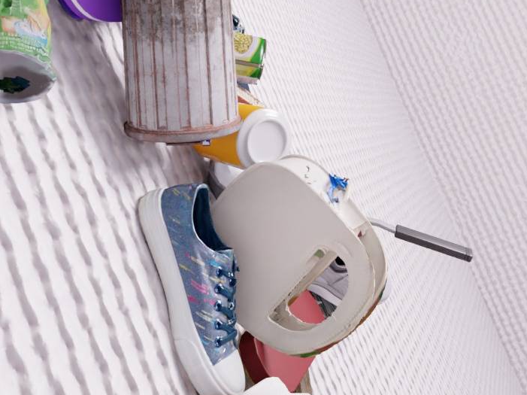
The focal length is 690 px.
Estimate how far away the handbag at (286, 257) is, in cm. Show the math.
Opposite edges: (276, 160), (323, 352)
Physical span across the view ≈ 21.8 cm
Span in pixels = √((323 − 276)² + (352 − 160)²) = 198 px
Distance from the camera = focal length × physical span ÷ span in pixels = 690 × 21.8 ÷ 198 = 76.0 cm
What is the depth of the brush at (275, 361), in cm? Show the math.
Opposite edges: (244, 370), (324, 316)
Physical span across the view ≈ 11.9 cm
Span in pixels = √((324 − 244)² + (370 − 316)²) = 97 px
Distance from the camera = focal length × physical span ÷ span in pixels = 690 × 11.9 ÷ 97 = 84.6 cm
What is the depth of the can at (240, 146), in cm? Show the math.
Opposite edges: (193, 145), (290, 145)
Physical span across the view ≈ 12.1 cm
Span in pixels = 290 − 193 = 97 px
Distance from the camera = focal length × physical span ÷ span in pixels = 690 × 12.1 ÷ 97 = 86.1 cm
